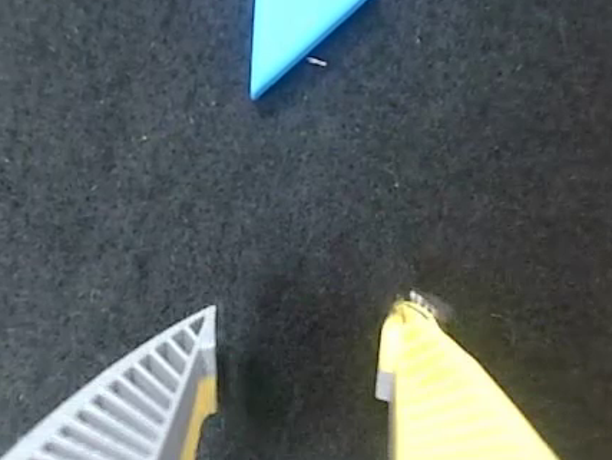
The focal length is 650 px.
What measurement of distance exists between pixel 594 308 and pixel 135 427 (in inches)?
3.89

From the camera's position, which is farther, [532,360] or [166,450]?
[532,360]

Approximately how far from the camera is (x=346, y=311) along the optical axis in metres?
0.139

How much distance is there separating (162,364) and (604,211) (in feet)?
0.315

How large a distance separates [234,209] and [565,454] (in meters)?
0.087

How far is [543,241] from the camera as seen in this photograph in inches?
5.55

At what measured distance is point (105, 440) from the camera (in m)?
0.088

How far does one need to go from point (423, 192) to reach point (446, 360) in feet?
0.138

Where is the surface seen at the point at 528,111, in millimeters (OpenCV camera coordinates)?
(46, -25, 140)

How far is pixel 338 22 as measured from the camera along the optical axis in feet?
0.437

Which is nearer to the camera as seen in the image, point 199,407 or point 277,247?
point 199,407

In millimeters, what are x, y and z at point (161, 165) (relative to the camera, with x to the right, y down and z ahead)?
(-31, -14, 137)

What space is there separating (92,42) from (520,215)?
98 mm

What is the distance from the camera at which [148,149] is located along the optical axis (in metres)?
0.137

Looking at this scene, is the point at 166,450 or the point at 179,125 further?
the point at 179,125

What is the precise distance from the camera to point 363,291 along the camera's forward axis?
140 millimetres

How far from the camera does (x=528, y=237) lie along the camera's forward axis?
0.141m

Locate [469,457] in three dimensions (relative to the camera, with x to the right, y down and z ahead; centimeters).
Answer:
(2.1, 3.0, 8.8)

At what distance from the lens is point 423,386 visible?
0.104m

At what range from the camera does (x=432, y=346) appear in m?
0.114

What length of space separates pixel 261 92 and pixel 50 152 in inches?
1.84
